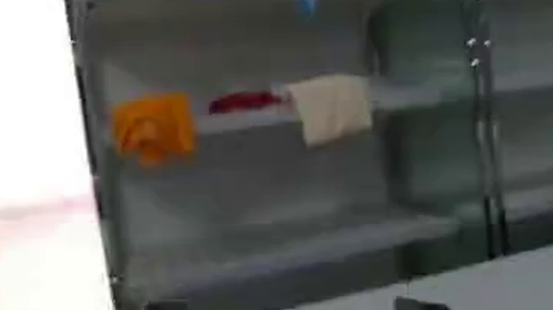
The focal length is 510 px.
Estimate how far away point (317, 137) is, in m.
1.262
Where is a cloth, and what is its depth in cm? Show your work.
Position in the image: (154, 120)
Edges: (116, 139), (194, 123)
Size in pixels = sqrt((194 - 116)**2 + (139 - 123)**2) = 80 px
Actual size ~ 18.1 cm
Distance from the camera = focal length * actual size / size in pixels = 510 * 18.1 / 80 = 115.4 cm
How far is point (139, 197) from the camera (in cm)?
152.2
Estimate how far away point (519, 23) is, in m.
1.805
